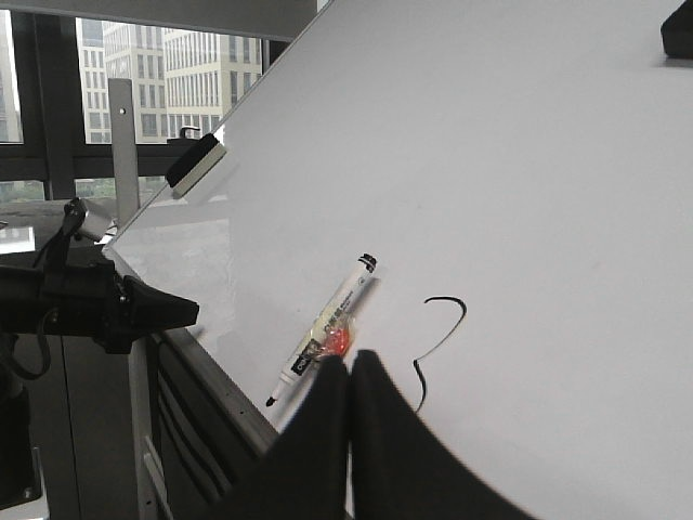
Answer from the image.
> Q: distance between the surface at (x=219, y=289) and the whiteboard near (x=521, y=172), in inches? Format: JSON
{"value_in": 14.0}
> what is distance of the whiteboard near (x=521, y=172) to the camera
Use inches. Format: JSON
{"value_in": 15.9}
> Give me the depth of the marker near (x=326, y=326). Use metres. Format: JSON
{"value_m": 0.403}
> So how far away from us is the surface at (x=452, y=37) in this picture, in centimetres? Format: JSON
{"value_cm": 61.0}
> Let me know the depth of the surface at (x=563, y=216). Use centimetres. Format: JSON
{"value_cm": 35.3}
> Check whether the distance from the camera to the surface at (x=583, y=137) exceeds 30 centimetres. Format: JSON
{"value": true}
